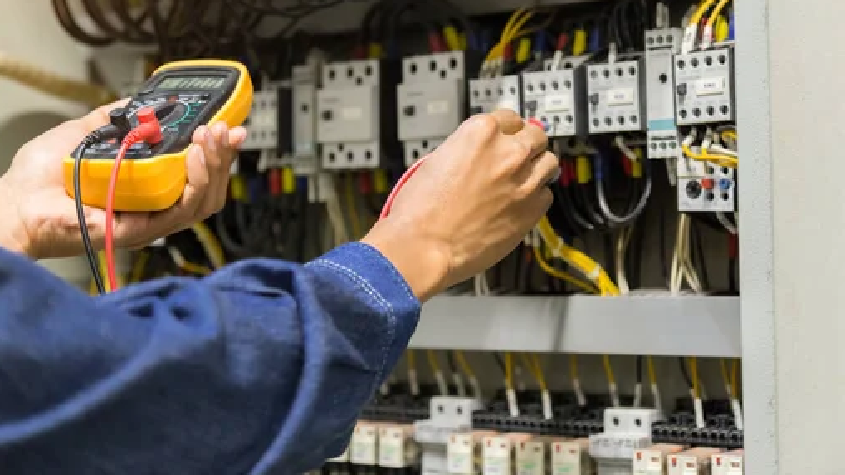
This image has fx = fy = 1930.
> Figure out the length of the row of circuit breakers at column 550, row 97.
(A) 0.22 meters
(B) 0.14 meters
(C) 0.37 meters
C
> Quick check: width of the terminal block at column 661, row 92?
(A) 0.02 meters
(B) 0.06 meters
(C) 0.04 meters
A
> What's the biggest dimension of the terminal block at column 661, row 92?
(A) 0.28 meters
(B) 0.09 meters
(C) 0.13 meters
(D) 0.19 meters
B
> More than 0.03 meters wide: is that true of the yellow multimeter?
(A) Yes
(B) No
A
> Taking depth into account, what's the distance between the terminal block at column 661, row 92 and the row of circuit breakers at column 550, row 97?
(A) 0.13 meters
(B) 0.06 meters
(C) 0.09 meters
C
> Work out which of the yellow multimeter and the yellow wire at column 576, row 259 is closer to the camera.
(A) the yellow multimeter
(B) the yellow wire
A
